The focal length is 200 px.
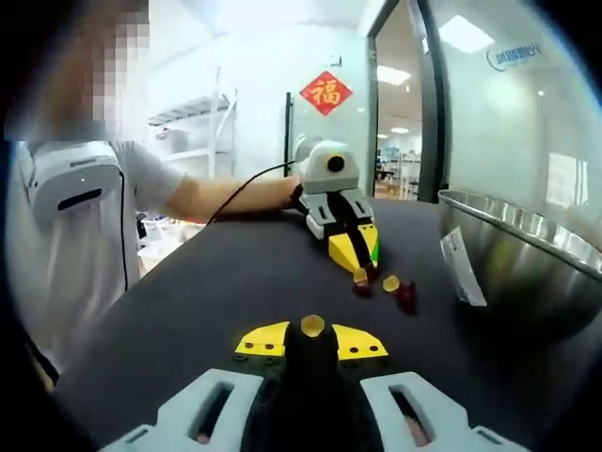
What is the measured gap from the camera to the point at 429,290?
15.8 centimetres

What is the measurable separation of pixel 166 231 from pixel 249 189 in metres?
1.70

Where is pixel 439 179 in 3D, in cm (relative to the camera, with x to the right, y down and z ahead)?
(53.7, -21.4, 67.7)

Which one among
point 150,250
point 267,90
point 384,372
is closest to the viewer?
point 384,372

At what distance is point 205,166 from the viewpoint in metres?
1.61

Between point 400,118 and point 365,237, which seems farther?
point 400,118

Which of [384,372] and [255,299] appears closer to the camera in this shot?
[384,372]

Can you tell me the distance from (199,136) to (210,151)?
0.61 meters

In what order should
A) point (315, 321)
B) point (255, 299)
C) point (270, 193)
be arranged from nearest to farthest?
point (315, 321)
point (255, 299)
point (270, 193)

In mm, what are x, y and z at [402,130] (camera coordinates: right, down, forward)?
(894, -978, 1604)

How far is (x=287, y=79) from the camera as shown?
1.44m

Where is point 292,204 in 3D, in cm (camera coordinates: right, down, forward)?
(-3.3, -4.9, 36.6)

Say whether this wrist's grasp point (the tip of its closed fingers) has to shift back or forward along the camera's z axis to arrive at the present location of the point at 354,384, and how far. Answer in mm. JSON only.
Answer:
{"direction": "back", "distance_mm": 73}

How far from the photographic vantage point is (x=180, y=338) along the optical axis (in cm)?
9.5

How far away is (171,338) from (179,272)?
3.71 inches

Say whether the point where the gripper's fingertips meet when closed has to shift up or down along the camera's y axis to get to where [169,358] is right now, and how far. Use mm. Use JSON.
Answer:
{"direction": "down", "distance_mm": 20}

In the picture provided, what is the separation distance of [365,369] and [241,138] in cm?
203.3

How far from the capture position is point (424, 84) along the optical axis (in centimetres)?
58.5

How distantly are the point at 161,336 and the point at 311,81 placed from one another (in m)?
1.93

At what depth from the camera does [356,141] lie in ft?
4.99

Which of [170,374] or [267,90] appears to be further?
[267,90]

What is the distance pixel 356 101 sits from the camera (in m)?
1.41

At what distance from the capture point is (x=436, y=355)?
8.9cm

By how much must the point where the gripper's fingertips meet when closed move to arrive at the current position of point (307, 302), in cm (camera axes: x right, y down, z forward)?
(-1.3, 0.0, 2.1)

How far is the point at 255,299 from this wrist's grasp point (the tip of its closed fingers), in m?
0.06

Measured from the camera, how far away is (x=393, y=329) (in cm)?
11.8

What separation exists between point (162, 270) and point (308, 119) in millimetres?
1706
